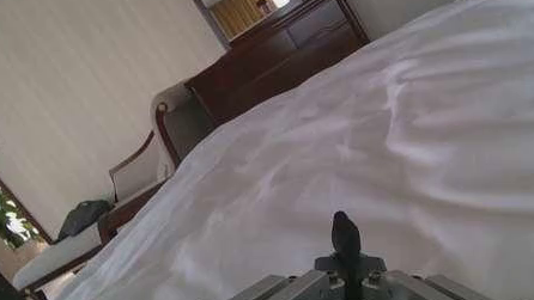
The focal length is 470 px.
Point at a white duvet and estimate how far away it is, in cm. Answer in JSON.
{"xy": [514, 147], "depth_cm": 34.1}
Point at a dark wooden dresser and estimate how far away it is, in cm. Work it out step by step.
Position in the image: (301, 43)
Opposite edges: (199, 100), (353, 13)
Span in the image = sqrt((353 - 199)^2 + (100 - 13)^2) = 177 px
Actual span: about 114.3 cm
Distance from the camera = focal length * actual span / span in the image = 470 * 114.3 / 177 = 303.5 cm
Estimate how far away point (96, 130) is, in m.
3.724
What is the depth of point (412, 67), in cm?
66.6
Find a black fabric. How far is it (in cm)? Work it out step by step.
Position in the image: (85, 214)
Opposite edges: (60, 231), (105, 201)
Span in the image = sqrt((105 - 60)^2 + (231 - 201)^2) = 54 px
Actual span: about 39.3 cm
Distance from the camera = focal length * actual span / span in the image = 470 * 39.3 / 54 = 342.1 cm
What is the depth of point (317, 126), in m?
0.736
